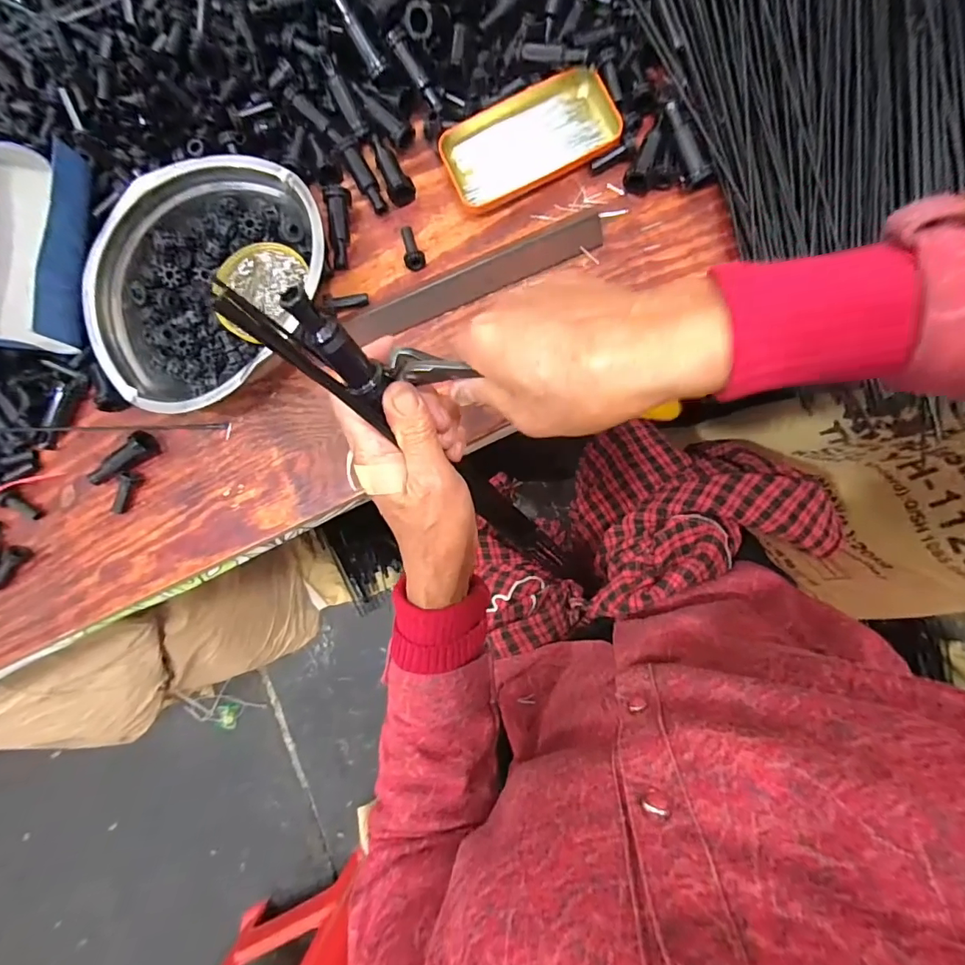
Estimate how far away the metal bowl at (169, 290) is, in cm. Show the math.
Endpoints: (200, 157), (200, 410)
Actual size ≈ 21.5 cm
Apparent size = 410 - 157 = 253 px
Focal length ≈ 490 px
Distance from the camera = focal length × actual size / apparent size = 490 × 21.5 / 253 = 41.6 cm
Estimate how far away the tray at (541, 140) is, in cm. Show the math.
Endpoints: (450, 180), (611, 97)
Actual size ≈ 15.3 cm
Apparent size = √((611 - 450)² + (180 - 97)²) = 181 px
Distance from the camera = focal length × actual size / apparent size = 490 × 15.3 / 181 = 41.4 cm
